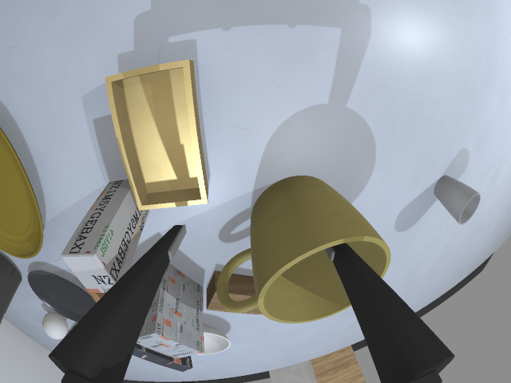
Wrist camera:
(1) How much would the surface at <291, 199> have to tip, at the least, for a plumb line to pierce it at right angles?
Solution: ~85°
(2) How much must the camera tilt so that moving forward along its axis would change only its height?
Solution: ~32°
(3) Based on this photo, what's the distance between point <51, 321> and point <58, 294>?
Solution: ~8.6 cm
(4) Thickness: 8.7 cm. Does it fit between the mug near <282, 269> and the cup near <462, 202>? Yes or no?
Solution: Yes
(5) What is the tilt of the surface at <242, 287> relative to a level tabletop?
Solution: ~90°
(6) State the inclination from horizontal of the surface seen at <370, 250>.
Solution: ~88°
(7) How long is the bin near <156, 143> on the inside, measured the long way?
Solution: ~9.3 cm
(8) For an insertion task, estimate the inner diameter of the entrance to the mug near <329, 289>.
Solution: ~9.2 cm
